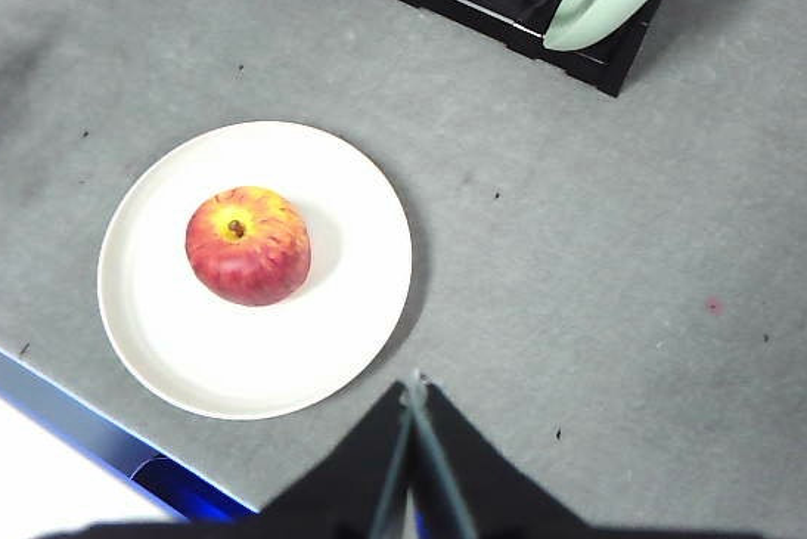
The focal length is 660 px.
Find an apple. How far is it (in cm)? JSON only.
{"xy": [245, 245], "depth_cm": 38.2}
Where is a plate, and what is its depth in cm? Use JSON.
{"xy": [335, 313], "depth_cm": 43.3}
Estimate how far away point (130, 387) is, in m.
0.425
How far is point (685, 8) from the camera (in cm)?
51.0
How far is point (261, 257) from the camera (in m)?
0.383
